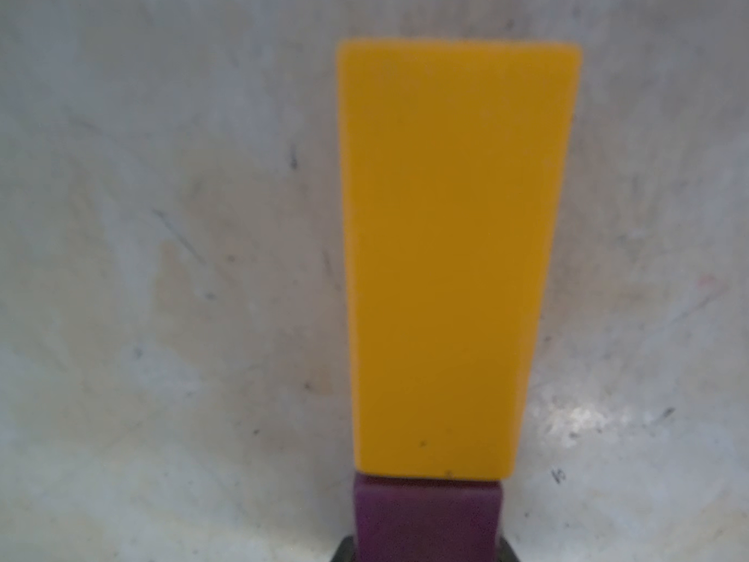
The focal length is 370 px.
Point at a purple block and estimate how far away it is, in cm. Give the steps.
Position in the image: (427, 523)
Edge pixels: (357, 560), (494, 560)
Size in the image = 494 − 357 = 137 px
Physical size ≈ 2.7 cm
Distance = focal length × physical size ÷ size in the image = 370 × 2.7 ÷ 137 = 7.3 cm
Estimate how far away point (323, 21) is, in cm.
5.1
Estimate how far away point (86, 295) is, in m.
0.068
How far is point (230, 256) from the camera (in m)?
0.064
